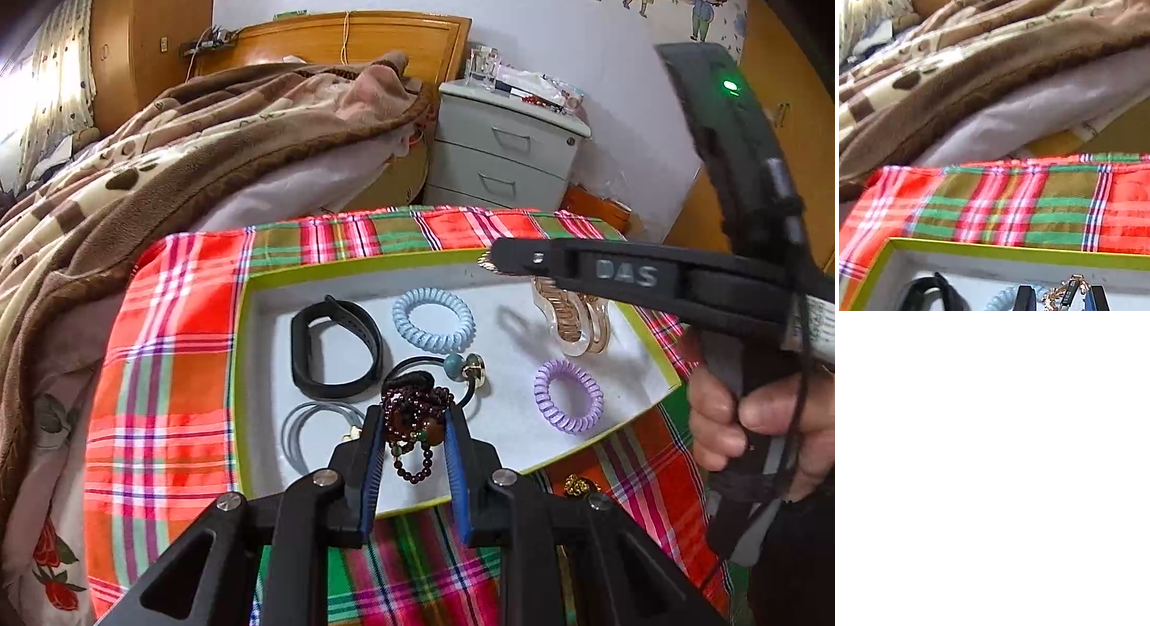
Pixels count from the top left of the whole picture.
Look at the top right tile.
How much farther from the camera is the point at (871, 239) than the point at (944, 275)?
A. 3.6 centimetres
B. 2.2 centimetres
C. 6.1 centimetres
C
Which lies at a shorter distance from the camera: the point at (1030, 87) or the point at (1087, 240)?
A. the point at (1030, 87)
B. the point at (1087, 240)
B
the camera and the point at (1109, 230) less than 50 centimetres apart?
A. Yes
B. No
A
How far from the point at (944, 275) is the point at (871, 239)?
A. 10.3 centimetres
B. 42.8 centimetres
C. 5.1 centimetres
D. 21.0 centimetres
A
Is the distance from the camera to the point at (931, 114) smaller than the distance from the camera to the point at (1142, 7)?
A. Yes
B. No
A
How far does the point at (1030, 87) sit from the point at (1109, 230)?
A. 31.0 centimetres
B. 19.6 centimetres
A
